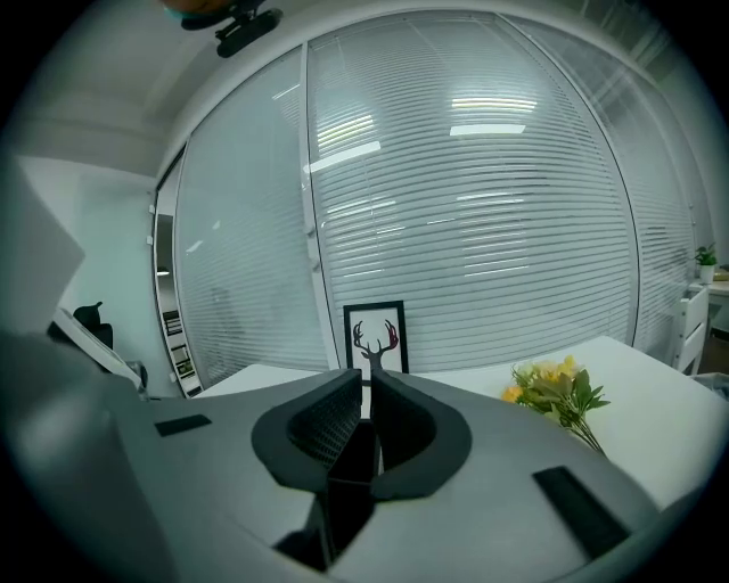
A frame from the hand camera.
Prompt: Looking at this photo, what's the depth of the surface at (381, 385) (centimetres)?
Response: I'd say 8.8 cm.

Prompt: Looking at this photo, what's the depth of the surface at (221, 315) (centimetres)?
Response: I'd say 64.9 cm.

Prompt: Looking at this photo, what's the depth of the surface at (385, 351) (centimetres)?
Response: I'd say 38.5 cm.

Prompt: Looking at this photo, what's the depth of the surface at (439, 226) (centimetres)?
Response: I'd say 37.5 cm.

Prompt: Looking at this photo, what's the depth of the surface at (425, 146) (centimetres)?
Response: I'd say 35.8 cm.

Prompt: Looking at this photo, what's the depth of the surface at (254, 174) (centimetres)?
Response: I'd say 51.9 cm.

